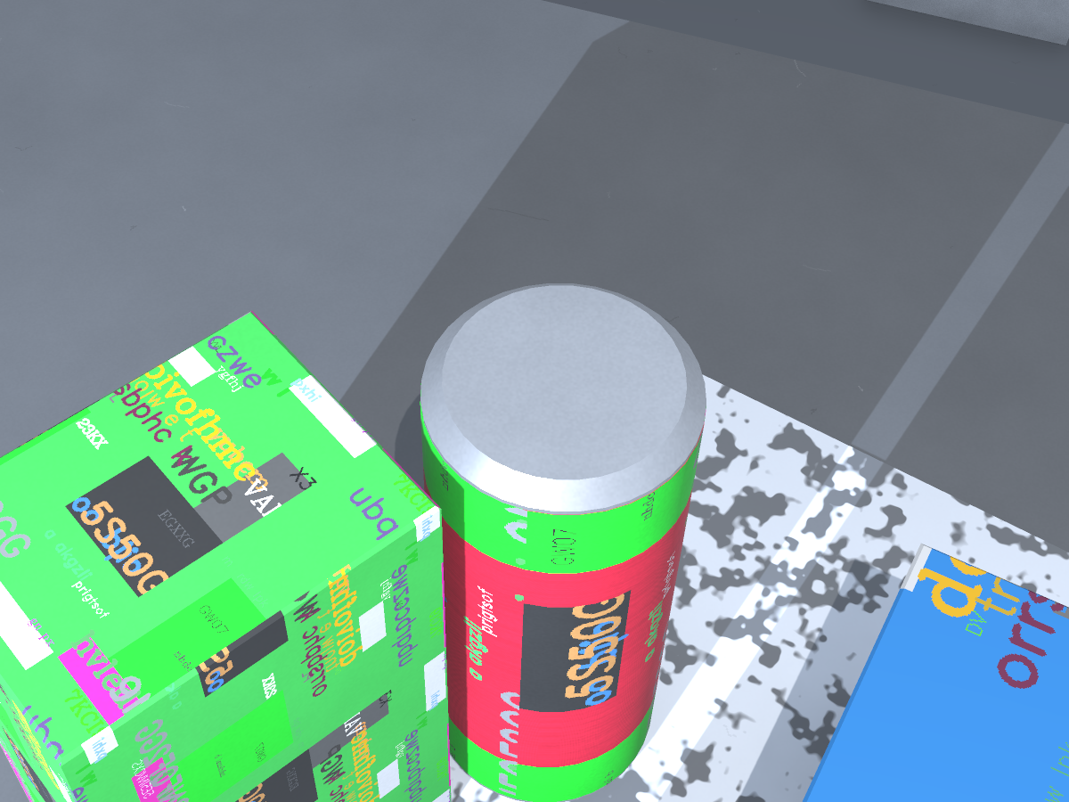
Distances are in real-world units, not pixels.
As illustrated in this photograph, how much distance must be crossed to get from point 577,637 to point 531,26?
29.2 centimetres

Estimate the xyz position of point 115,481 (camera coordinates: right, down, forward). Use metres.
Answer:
(-0.074, 0.014, 0.298)

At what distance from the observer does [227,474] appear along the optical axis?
300mm

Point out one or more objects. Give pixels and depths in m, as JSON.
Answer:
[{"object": "can", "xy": [558, 527], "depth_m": 0.301}]

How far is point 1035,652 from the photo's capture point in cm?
34.6

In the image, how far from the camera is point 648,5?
1638mm

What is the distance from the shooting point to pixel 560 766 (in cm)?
38.2

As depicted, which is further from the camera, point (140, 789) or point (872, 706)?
point (872, 706)

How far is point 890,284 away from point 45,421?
24.7 cm

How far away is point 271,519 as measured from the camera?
29.4 cm

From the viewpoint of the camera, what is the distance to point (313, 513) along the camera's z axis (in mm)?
295

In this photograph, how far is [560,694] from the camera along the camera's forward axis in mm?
353

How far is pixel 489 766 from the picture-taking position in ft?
1.278

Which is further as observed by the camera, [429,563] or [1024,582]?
[1024,582]

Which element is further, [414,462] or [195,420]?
[414,462]

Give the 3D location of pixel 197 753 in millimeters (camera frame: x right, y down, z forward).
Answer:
(-59, 62, 295)

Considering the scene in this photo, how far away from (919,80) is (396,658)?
1.363 meters

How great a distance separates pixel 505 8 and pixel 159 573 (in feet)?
1.096
